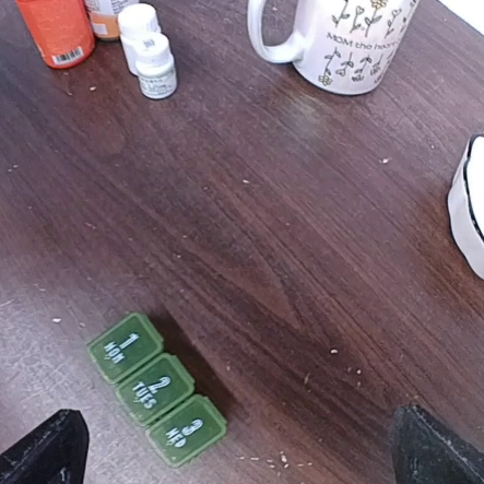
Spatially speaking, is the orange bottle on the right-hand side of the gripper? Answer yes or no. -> no
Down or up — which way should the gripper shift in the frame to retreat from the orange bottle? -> down
